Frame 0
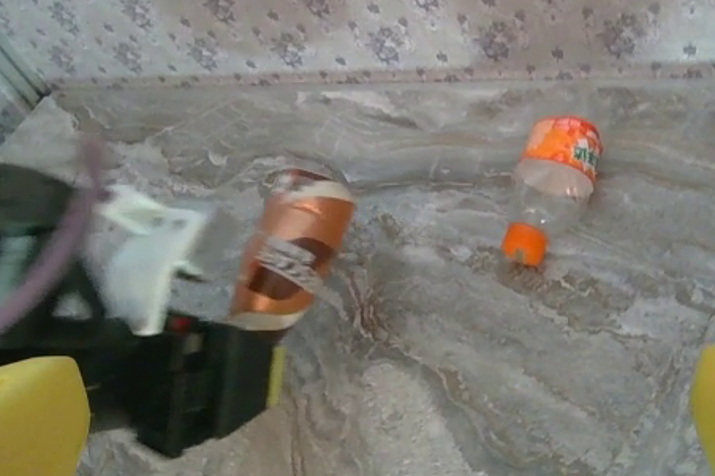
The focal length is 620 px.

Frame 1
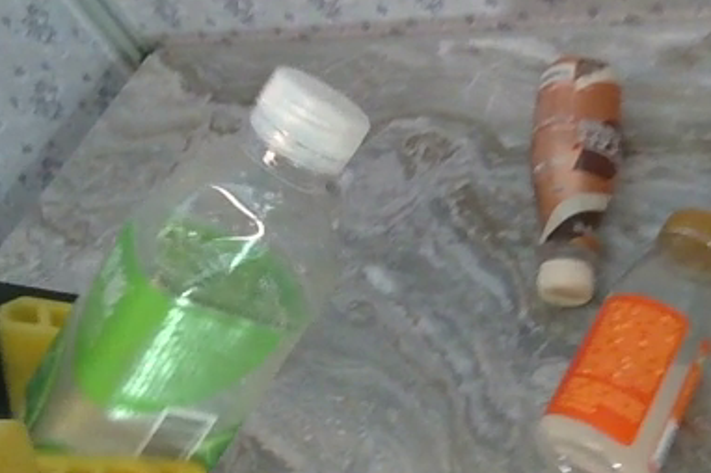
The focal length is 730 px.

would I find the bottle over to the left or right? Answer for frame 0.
Right.
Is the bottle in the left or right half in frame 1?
Left.
